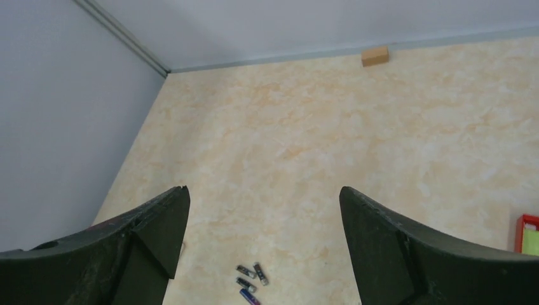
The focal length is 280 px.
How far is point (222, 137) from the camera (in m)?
0.69
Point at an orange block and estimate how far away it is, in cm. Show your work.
Pixel: (375, 56)
Edge pixels: (362, 59), (388, 53)
Span in pixels = √((388 - 362)² + (59 - 53)²) = 27 px
Physical span ≈ 5.1 cm
Distance = focal length · physical span / span in pixels = 280 · 5.1 / 27 = 52.9 cm
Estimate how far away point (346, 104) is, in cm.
56.2
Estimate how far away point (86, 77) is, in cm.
78.8
